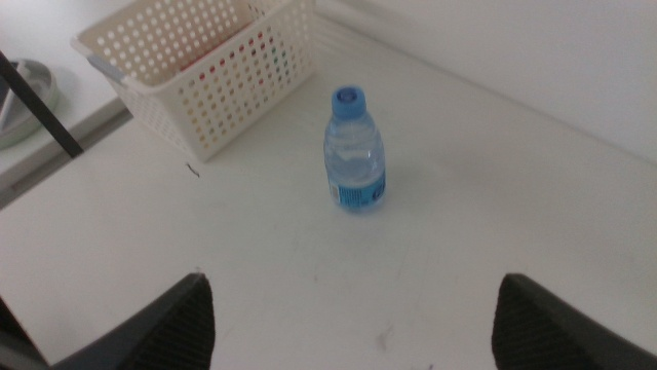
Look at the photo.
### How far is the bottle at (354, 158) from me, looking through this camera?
Approximately 18.2 in.

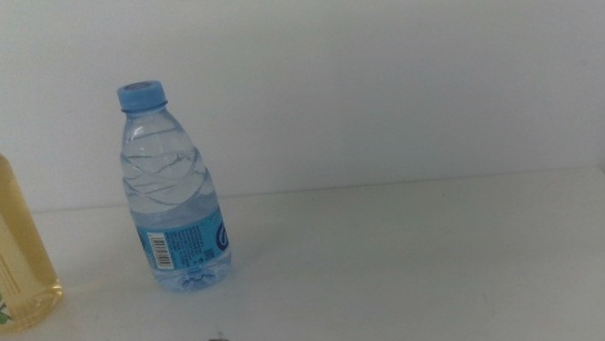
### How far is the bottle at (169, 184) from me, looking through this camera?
Approximately 17.4 in.

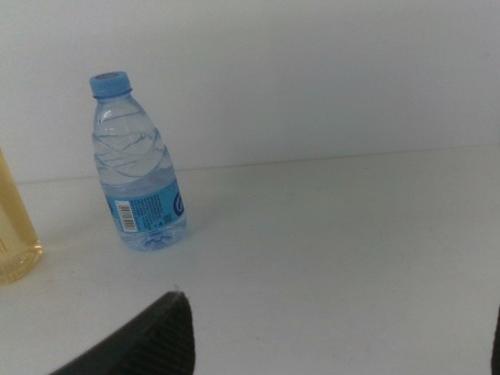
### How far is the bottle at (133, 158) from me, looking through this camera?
Approximately 17.4 in.

